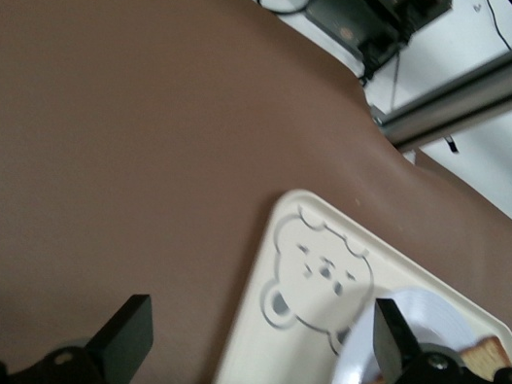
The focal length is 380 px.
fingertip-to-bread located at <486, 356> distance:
228 mm
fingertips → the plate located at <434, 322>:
245 mm
